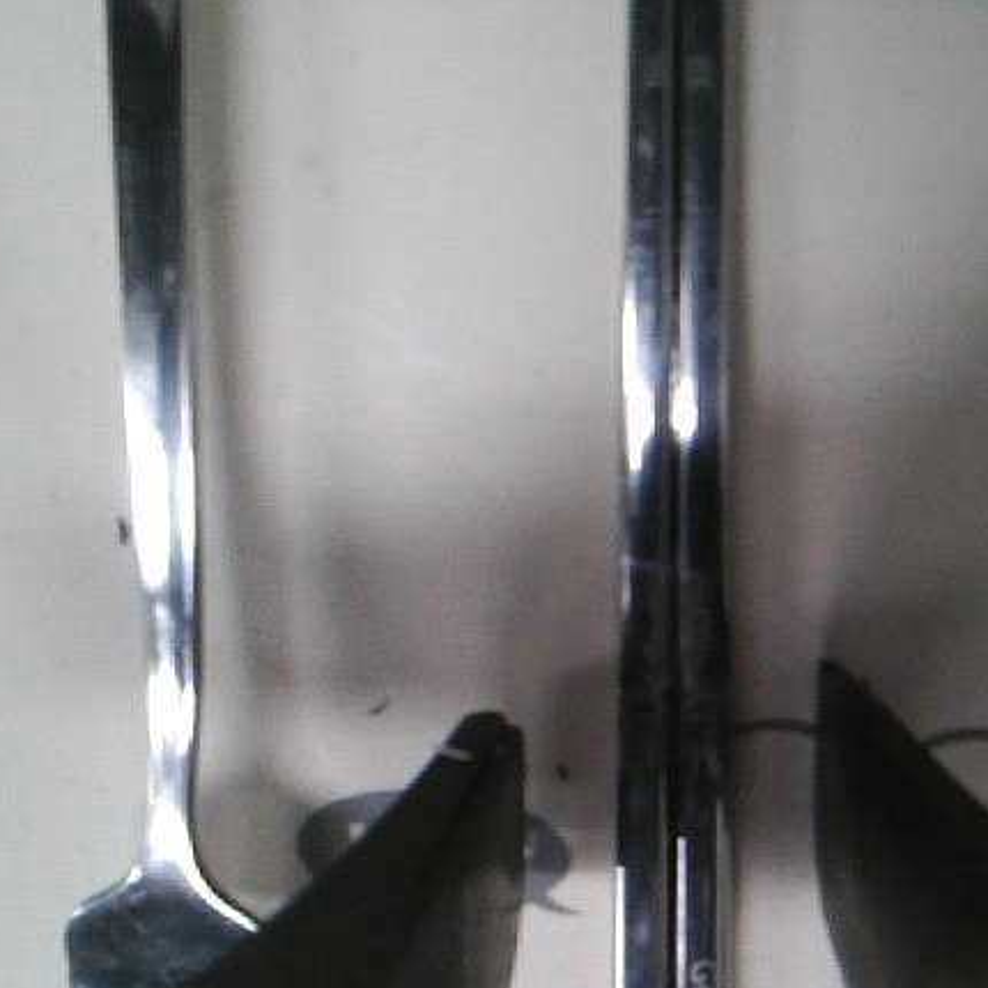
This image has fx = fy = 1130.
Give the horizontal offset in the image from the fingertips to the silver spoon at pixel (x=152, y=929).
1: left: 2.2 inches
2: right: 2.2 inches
1
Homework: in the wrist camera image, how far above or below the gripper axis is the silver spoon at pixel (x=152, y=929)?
Down: 0.6 inches.
